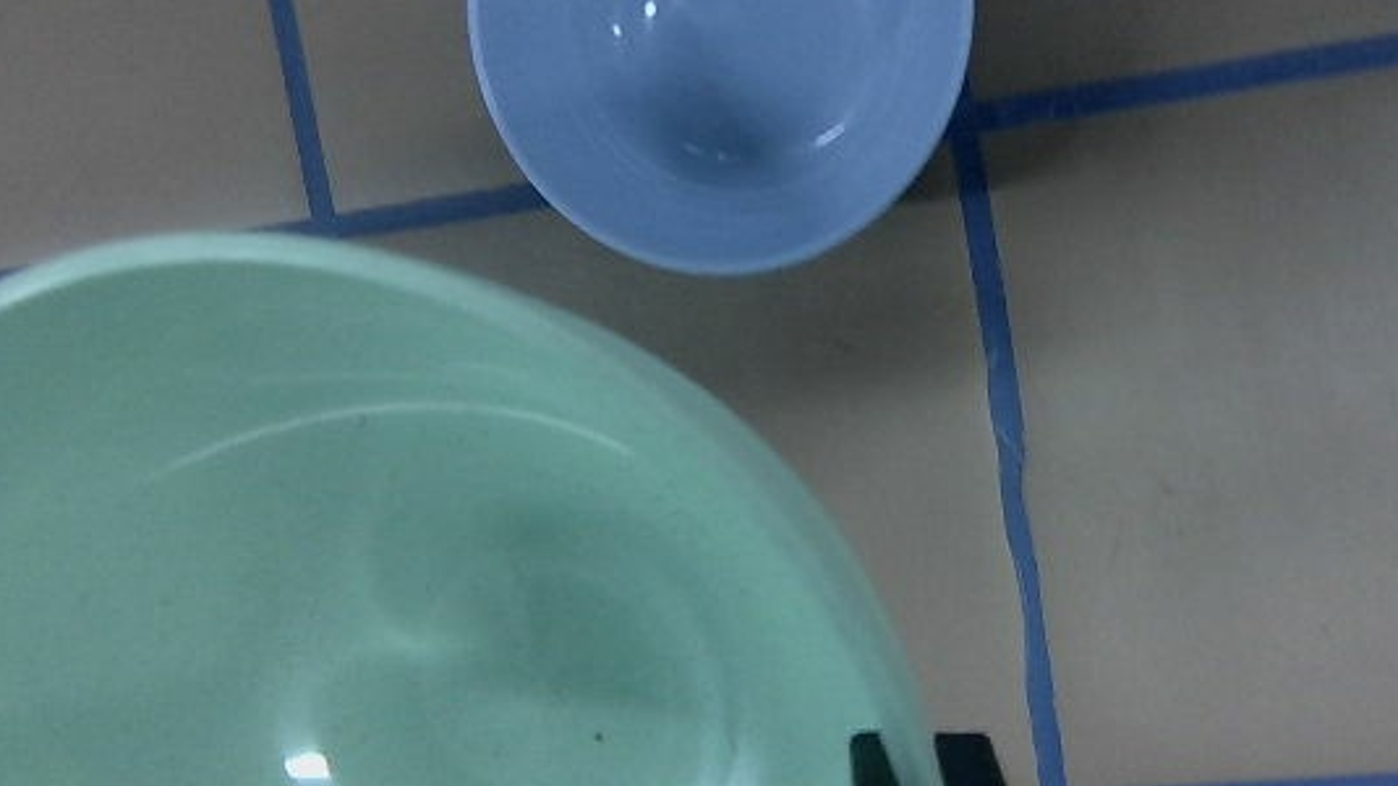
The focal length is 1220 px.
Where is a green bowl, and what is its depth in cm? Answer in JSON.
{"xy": [382, 628], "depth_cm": 19.4}
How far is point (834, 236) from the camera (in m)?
0.350
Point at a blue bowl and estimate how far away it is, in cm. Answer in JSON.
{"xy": [719, 1], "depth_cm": 38.2}
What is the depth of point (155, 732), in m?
0.186
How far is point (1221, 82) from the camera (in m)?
0.379
